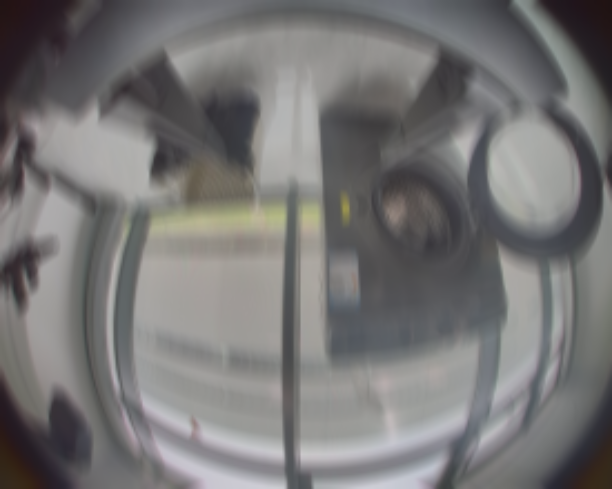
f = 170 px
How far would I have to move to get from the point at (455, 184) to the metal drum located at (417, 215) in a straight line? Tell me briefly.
Straight line: 17.6 centimeters.
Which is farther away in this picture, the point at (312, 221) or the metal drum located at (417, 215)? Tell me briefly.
That would be the point at (312, 221).
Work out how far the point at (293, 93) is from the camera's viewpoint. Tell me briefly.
Roughly 48.4 centimeters.
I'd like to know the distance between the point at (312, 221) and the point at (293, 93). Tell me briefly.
Roughly 76.1 centimeters in a straight line.
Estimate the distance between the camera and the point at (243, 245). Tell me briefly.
110.2 centimeters from the camera.
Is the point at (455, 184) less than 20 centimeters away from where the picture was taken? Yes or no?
No.
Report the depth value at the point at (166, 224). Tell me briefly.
Looks like 120.6 centimeters.
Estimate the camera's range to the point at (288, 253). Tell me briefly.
About 90.2 centimeters from the camera.
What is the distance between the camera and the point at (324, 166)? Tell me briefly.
Looks like 45.0 centimeters.
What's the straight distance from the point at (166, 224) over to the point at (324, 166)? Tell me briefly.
It's about 151.3 centimeters.
